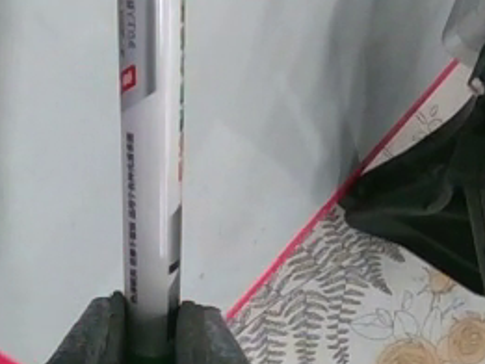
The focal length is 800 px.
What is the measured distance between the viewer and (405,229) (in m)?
0.38

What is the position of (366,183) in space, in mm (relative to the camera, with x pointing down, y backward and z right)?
(1, -399, 60)

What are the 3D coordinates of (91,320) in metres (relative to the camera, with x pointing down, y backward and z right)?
(0.022, -0.125, -0.024)

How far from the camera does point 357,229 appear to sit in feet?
1.36

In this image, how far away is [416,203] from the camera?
0.36 metres

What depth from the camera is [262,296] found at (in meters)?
0.41

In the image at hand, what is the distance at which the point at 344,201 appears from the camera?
416 mm

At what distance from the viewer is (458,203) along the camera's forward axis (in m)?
0.34

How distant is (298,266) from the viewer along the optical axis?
41.8 cm

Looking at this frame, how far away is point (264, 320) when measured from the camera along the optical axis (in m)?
0.41

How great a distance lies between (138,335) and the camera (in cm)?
13.6
